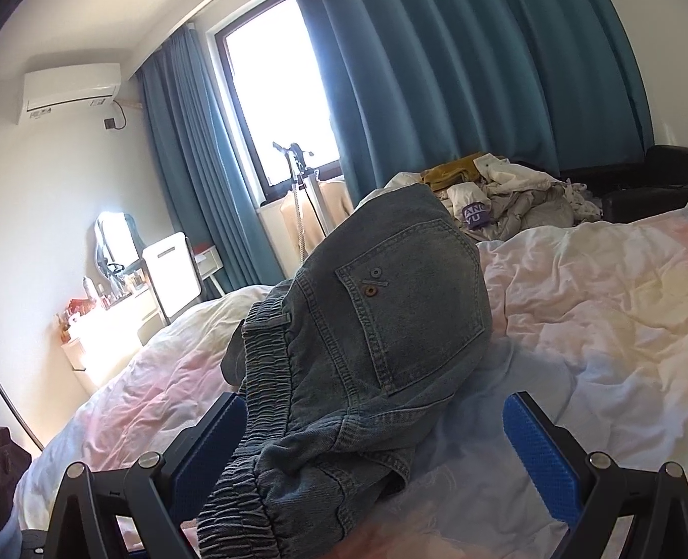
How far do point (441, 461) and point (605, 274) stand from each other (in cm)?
39.3

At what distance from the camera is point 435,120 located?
1328 mm

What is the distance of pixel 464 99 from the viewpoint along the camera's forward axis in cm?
123.0

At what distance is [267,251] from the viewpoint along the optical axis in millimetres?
1949

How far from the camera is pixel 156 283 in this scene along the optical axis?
125.4 centimetres

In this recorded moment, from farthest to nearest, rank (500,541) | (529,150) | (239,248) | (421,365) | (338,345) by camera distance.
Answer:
(239,248) → (529,150) → (338,345) → (421,365) → (500,541)

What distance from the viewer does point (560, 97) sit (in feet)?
3.408

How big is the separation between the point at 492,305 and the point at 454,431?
223 mm

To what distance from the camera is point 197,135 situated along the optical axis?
5.606 ft

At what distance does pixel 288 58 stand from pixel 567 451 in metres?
2.121

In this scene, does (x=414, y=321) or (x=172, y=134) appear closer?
(x=414, y=321)

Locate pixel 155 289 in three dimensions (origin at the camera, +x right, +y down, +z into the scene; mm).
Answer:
(-875, 27, 1241)

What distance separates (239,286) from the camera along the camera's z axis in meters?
2.049

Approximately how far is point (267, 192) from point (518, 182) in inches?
60.38

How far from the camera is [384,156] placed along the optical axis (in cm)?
146.3

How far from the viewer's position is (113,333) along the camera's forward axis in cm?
117.5

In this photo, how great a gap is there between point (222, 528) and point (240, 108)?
7.119ft

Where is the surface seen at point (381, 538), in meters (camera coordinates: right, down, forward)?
(0.023, 0.195, 0.173)

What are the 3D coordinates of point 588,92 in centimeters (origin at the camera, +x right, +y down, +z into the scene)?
(117.4, -98.3, 96.5)

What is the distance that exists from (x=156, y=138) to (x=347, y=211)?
5.133 feet

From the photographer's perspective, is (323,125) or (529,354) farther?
(323,125)

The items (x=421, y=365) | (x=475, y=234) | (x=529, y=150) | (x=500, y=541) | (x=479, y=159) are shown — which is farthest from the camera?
(x=529, y=150)
